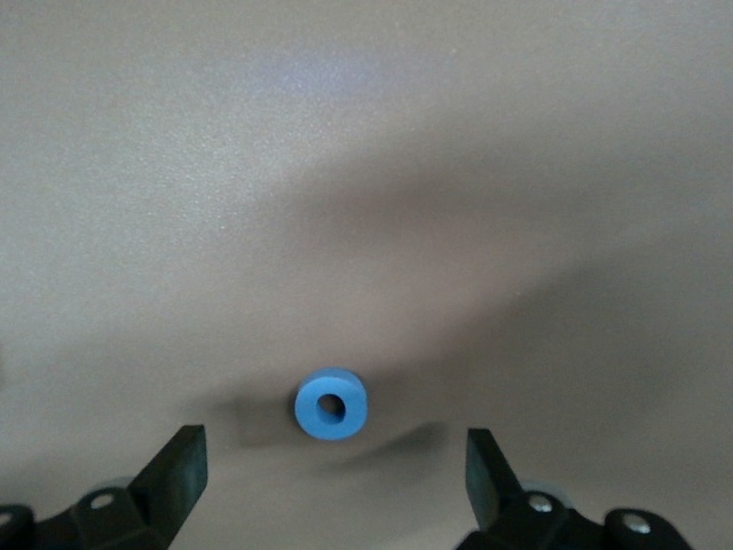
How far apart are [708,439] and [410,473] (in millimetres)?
112

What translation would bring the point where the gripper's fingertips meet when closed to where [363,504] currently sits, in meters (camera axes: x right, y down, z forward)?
(0.009, 0.029, 0.009)

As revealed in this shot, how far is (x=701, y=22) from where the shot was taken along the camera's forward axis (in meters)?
0.14

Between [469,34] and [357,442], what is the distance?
14.5 cm

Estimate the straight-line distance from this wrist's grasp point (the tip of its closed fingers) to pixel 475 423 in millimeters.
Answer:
51

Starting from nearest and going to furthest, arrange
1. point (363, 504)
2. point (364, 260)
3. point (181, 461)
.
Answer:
point (181, 461), point (364, 260), point (363, 504)

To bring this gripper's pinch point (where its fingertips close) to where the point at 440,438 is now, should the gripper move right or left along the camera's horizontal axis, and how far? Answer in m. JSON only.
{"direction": "right", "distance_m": 0.037}

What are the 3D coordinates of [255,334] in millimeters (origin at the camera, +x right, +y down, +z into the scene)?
(-41, 20, 158)

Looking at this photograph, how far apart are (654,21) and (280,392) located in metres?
0.17

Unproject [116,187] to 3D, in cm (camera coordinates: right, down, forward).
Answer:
(-8.5, -3.0, 14.8)

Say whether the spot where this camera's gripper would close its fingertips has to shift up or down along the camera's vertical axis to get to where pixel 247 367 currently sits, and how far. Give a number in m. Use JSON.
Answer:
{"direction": "up", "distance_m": 0.027}

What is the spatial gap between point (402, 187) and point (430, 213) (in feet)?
0.04

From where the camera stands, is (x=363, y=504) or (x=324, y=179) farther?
(x=363, y=504)

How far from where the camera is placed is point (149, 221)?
150 mm

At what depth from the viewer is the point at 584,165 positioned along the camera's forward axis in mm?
144

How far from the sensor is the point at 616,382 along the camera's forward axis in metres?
0.16

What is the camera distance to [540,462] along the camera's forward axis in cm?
16.7

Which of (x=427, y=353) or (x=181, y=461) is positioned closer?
(x=181, y=461)

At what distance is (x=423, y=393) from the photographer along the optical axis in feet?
0.53

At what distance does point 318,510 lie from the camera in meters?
0.17

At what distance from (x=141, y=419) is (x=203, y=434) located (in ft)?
0.12

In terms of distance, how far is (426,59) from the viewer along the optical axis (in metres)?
0.14

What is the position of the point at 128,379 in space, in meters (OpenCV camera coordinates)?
(-0.089, 0.038, 0.163)

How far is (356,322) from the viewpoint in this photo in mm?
157

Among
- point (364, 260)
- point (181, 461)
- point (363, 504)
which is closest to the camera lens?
point (181, 461)
